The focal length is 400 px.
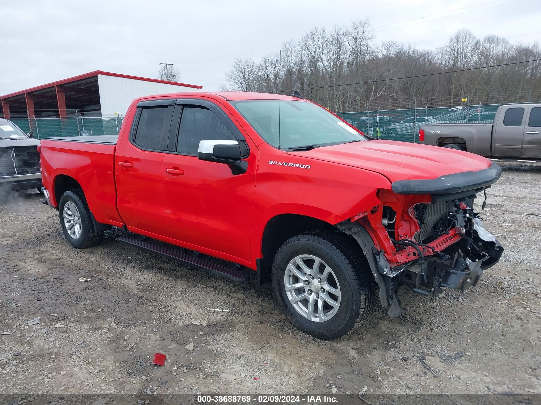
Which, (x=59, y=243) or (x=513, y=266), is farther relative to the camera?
(x=59, y=243)

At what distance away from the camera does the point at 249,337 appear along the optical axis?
3312mm

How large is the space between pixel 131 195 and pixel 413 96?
44.3m

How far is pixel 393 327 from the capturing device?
338 cm

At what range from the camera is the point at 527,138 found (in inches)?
434

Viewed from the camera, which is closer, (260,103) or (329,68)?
(260,103)

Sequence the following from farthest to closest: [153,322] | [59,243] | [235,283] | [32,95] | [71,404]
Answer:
[32,95]
[59,243]
[235,283]
[153,322]
[71,404]

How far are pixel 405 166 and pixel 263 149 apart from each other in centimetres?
113

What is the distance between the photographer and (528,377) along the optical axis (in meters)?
2.70

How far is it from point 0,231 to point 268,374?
19.6ft

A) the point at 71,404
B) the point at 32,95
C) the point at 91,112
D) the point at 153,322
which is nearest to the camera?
the point at 71,404

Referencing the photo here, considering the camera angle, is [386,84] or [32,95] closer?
[32,95]

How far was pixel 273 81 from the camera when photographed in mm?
8406

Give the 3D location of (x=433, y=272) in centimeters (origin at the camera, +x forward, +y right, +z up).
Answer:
(290, 118, -51)

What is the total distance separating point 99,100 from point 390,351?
40.9 meters

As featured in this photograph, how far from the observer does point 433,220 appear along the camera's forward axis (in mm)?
3230

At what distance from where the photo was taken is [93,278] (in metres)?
4.63

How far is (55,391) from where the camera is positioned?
2.70 m

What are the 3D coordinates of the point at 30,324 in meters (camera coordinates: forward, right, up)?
(3.60, -2.15, -1.10)

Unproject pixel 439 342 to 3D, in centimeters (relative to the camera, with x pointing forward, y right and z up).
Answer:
(317, 134, -111)

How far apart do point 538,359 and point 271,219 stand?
2.20m

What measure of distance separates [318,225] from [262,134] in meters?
0.92

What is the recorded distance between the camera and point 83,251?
5.55 meters
